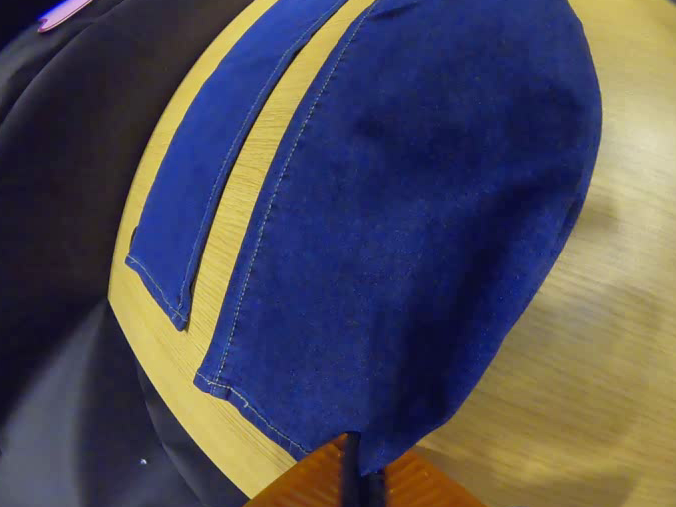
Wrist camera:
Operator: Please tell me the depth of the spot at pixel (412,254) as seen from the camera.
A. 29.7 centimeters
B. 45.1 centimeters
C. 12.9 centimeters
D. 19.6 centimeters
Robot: C. 12.9 centimeters
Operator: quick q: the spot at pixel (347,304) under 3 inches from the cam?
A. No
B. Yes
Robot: A. No
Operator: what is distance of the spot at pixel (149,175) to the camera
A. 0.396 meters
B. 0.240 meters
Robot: A. 0.396 meters
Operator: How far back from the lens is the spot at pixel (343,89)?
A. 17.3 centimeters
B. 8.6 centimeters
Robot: A. 17.3 centimeters
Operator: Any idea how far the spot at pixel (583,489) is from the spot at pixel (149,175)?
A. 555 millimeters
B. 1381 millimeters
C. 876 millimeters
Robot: A. 555 millimeters
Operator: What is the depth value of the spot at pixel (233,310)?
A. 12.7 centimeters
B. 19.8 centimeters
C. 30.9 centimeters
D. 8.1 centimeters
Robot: B. 19.8 centimeters
